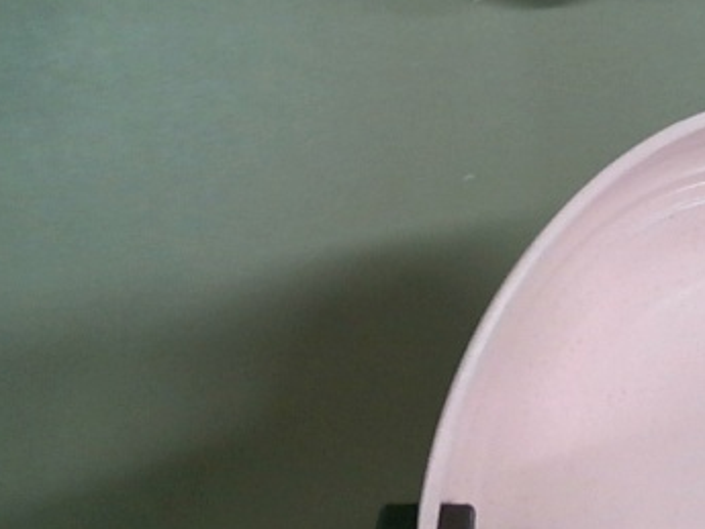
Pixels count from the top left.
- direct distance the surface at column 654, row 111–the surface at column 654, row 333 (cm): 26.6
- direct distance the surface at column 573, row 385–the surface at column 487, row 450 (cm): 2.5
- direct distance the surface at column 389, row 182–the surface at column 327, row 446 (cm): 12.3
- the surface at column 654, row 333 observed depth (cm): 17.5
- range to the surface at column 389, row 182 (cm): 36.4
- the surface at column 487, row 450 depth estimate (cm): 16.2
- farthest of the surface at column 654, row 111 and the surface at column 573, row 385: surface at column 654, row 111
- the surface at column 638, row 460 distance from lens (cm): 17.5
